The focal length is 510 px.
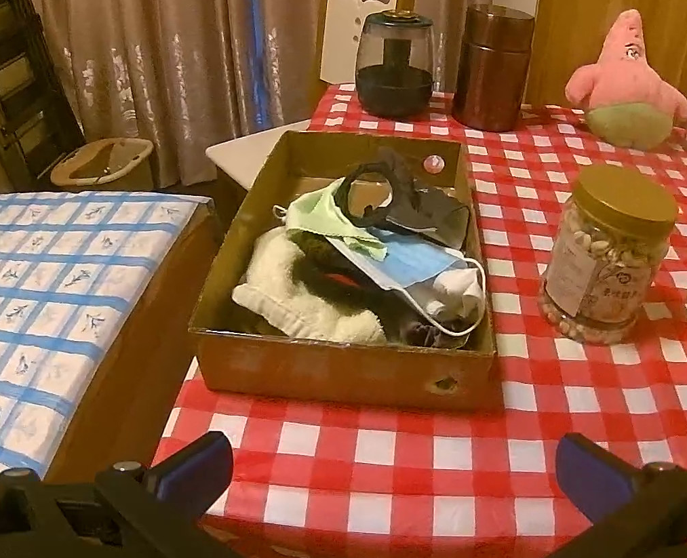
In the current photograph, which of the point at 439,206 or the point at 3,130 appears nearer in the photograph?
the point at 439,206

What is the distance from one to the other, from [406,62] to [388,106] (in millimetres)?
79

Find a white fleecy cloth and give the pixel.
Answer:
[299,292]

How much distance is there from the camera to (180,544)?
66 mm

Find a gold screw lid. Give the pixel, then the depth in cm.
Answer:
[625,198], 36.2 cm

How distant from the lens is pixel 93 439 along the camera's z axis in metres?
0.765

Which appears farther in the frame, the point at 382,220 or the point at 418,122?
the point at 418,122

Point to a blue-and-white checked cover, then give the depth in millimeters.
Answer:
(1, 306), 906 millimeters

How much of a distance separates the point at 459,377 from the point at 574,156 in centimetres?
52.1

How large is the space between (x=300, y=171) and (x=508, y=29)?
1.266 ft

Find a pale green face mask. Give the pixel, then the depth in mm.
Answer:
(319, 211), 464 mm

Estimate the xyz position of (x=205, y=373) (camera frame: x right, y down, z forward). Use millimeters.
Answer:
(-107, 71, 375)

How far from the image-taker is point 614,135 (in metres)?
0.727

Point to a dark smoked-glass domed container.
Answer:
(394, 65)

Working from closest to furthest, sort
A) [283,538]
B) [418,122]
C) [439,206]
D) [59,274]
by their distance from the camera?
[283,538] < [439,206] < [418,122] < [59,274]

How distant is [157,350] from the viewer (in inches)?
39.50

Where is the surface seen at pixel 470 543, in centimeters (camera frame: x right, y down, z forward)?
(7.9, 17.1, 28.8)

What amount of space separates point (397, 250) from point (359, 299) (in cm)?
5.9

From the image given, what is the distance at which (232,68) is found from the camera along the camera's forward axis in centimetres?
175.7

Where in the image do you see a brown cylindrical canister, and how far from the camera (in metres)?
(493, 68), 0.712 metres

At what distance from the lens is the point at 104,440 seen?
0.801 metres

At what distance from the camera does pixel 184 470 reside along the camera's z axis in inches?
4.12

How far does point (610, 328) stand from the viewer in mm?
408
